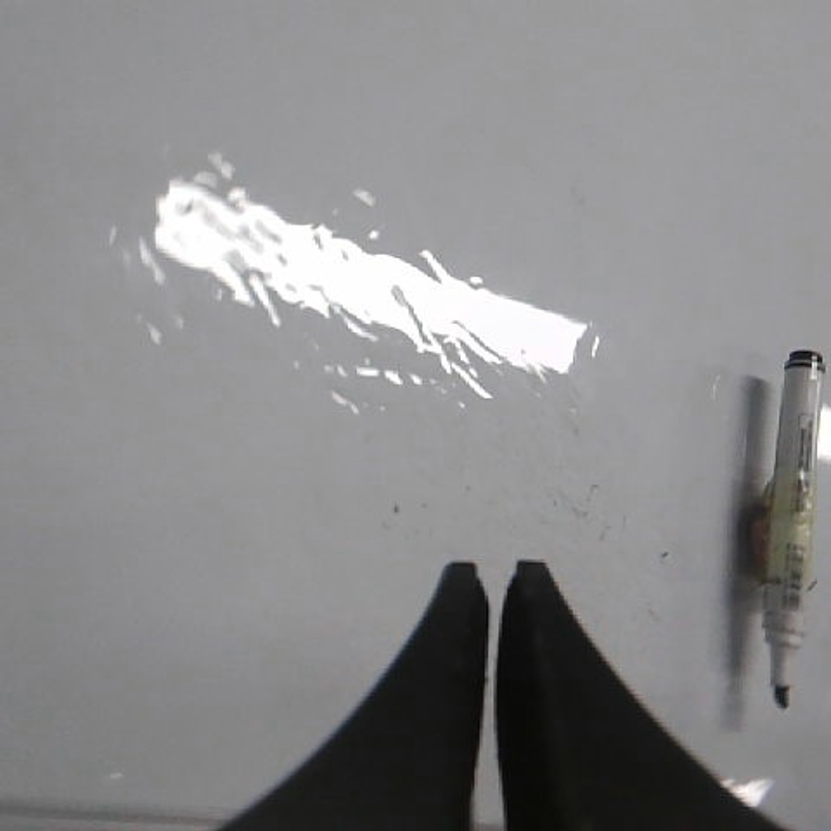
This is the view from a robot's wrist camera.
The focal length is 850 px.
* **the white marker approach-axis distance ahead of gripper (cm):** 17.0
* **sideways move to the white marker (cm; count right as positive):** +10.7
